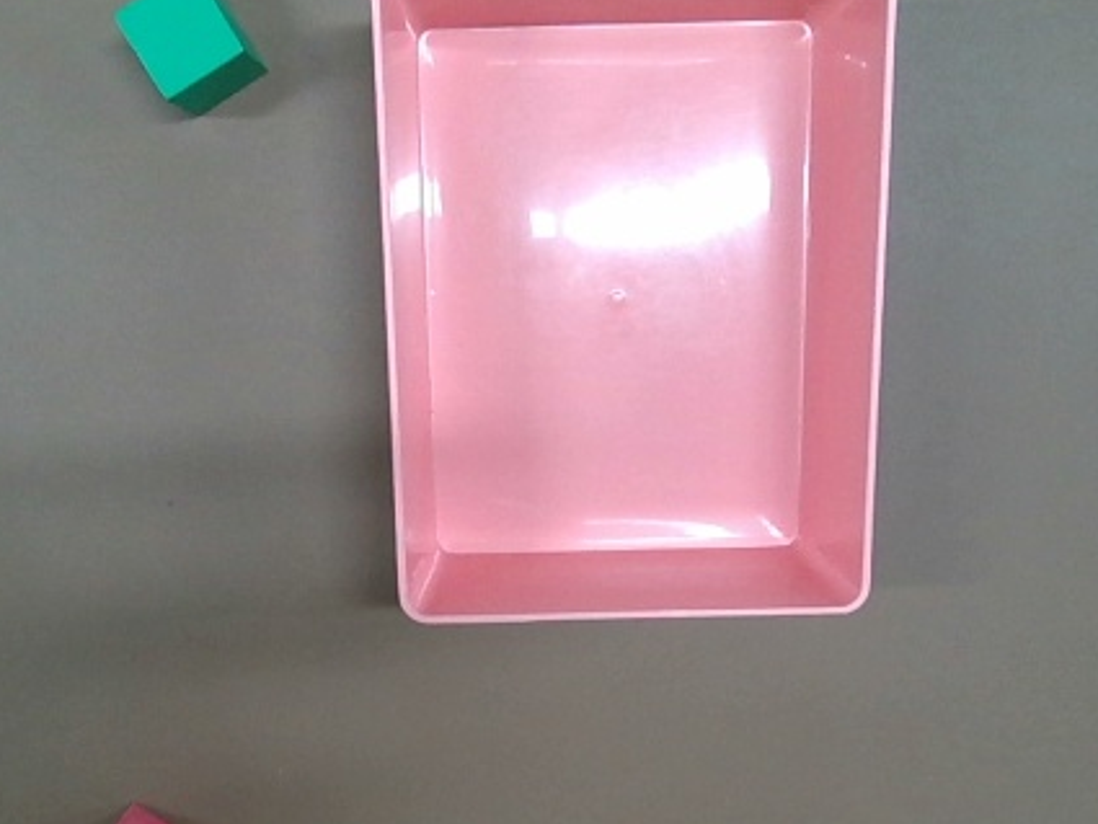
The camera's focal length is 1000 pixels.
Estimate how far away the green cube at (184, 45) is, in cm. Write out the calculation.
Physical span ≈ 5.0 cm
Opposite edges: (148, 69), (230, 16)
Span in pixels = √((230 - 148)² + (69 - 16)²) = 98 px
Distance = focal length × physical span / span in pixels = 1000 × 5.0 / 98 = 51.0 cm
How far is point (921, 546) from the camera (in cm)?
60.5
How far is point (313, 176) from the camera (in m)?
0.563
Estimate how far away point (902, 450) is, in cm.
59.3
